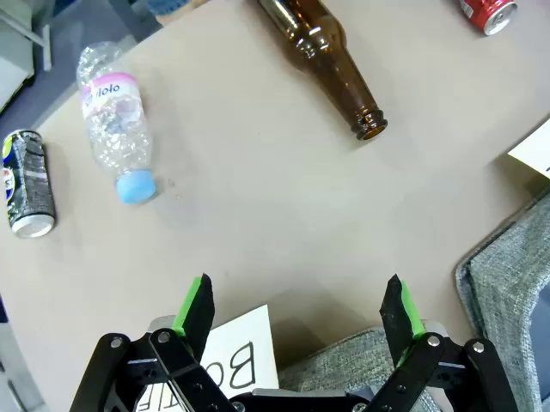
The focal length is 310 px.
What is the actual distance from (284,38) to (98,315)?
0.302 m

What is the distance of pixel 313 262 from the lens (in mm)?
220

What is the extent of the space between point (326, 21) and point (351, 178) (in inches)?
5.09

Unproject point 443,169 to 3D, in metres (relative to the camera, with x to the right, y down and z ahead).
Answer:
(0.121, -0.040, 0.209)

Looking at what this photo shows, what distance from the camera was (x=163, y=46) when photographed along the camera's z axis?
0.252 meters

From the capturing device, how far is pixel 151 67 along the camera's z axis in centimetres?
25.2

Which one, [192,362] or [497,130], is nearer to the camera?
[192,362]

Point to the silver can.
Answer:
[27, 182]

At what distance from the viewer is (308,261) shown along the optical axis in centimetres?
22.1

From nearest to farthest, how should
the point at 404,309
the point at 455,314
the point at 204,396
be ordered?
the point at 204,396
the point at 404,309
the point at 455,314

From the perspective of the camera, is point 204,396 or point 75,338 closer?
point 204,396

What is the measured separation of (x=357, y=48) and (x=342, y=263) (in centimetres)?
17.6

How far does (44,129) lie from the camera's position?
0.920 ft

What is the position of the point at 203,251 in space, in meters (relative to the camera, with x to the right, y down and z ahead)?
(-0.060, 0.023, 0.232)

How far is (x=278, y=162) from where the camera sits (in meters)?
0.227

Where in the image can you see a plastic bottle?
[116,121]

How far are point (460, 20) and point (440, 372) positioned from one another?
0.964 feet

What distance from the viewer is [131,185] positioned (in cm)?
22.6

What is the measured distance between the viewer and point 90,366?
0.257 feet
